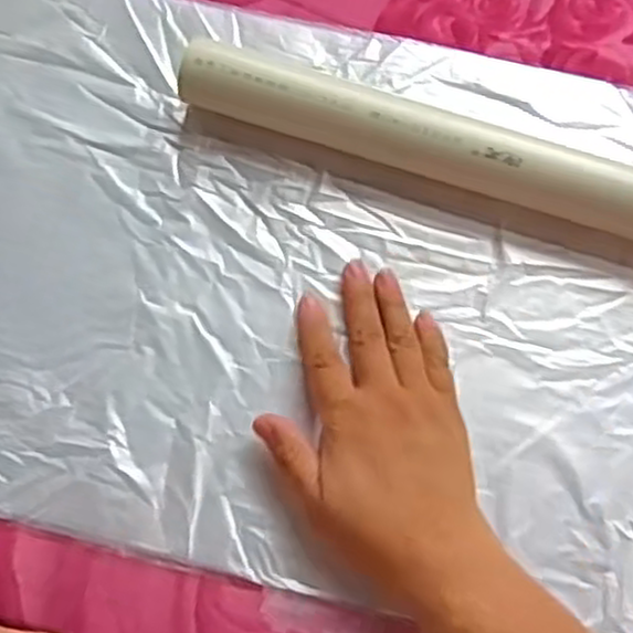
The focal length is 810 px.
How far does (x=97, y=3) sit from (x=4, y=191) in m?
0.132

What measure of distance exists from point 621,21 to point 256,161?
0.794 ft

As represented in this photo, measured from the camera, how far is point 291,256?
1.476ft

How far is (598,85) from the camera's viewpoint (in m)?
0.466

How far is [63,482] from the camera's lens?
0.425 metres

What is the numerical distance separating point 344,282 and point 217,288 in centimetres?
7.0

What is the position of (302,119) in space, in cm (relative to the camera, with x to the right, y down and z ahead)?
(-0.8, -10.8, 43.1)

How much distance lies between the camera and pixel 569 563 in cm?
41.5

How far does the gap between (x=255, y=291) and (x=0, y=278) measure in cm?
14.0

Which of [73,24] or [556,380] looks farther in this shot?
[73,24]

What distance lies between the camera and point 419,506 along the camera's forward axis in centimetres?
37.5

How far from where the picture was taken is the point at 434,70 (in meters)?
0.471

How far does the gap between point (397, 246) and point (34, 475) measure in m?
0.222

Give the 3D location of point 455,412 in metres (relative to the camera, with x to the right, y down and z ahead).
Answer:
(0.069, 0.045, 0.411)

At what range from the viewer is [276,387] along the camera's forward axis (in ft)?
1.430

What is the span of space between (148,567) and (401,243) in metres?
0.209

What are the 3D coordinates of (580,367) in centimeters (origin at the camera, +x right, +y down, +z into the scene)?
(14.0, 2.5, 43.5)

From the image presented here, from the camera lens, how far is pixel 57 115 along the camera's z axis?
46.8cm

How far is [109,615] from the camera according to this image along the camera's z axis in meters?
0.419
